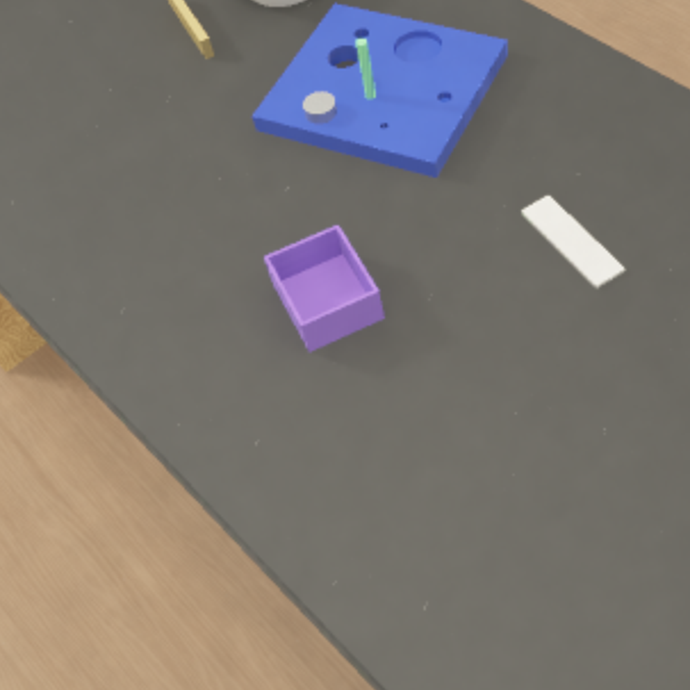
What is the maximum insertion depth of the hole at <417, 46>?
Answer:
around 0.7 cm
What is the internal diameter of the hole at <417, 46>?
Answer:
around 4.2 cm
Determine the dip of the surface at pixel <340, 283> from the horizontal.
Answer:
around 1°
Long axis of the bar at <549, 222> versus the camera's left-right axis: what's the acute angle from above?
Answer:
around 59°
